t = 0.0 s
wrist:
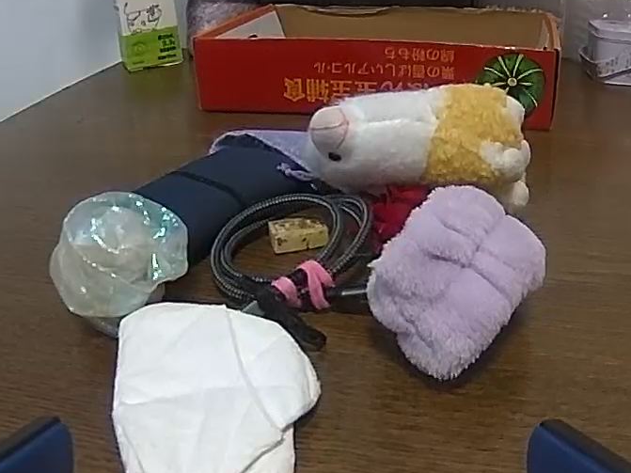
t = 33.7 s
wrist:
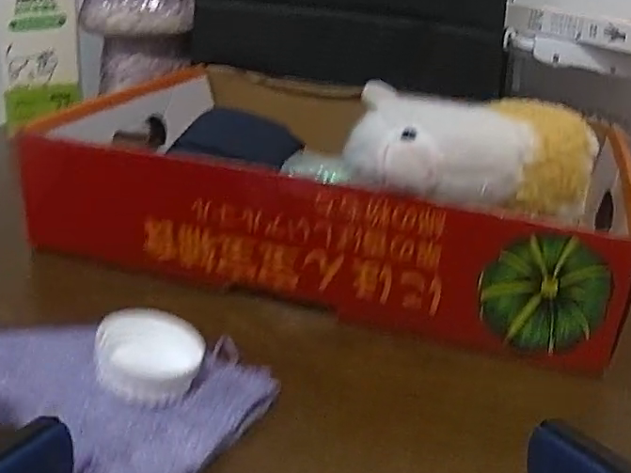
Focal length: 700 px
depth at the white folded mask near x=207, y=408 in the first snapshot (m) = 0.261
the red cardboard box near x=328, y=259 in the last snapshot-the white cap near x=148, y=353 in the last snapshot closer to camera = white cap
